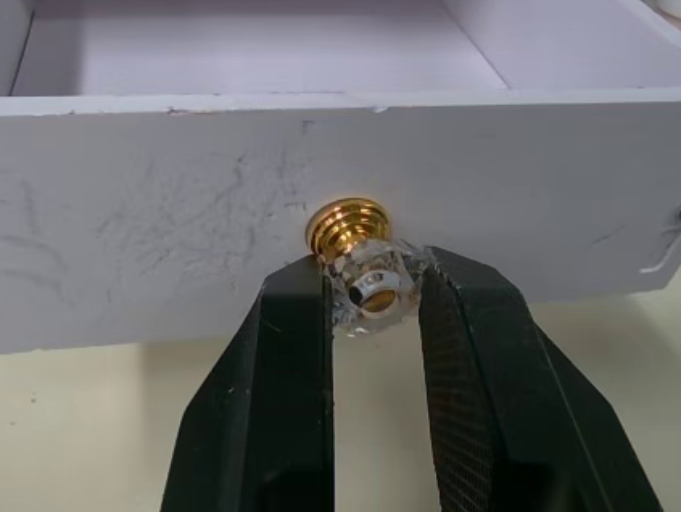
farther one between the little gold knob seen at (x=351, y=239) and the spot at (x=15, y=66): the spot at (x=15, y=66)
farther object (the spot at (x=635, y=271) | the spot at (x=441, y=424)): the spot at (x=635, y=271)
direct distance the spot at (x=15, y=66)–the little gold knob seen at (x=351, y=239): 0.107 m
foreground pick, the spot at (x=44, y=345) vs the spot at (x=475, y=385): the spot at (x=475, y=385)
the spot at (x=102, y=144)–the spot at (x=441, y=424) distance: 0.056 m
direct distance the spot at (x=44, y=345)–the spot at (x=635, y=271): 0.109 m
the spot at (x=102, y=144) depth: 0.080 m
